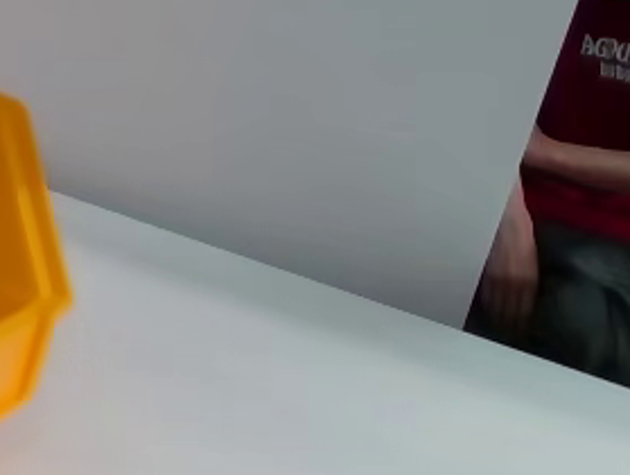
the depth at the point at (563, 473)? Reply in plain English. Approximately 24 in.
Give me the range from the camera to the point at (64, 240). Reply in plain English. About 28 in from the camera.
What is the distance between the point at (563, 473) and the point at (235, 16), measured point to point? Reply in plain English. Around 13 in, point to point.
Estimate depth: the point at (486, 424). Reply in plain English. 25 in, roughly.
How far does the point at (235, 16) lie from the point of view of this shot? Reply in plain English. I'd estimate 31 in.
What's the camera's distance to the point at (506, 154)? Reply in plain English. The depth is 31 in.
